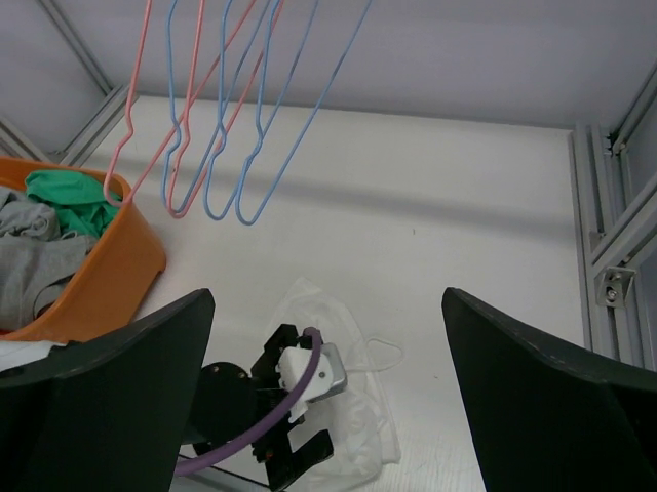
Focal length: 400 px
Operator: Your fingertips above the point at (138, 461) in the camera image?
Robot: yes
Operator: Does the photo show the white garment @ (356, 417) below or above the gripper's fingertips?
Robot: below
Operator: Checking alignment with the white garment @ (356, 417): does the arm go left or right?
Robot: right
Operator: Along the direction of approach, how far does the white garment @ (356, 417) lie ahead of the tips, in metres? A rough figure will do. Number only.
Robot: 0.08
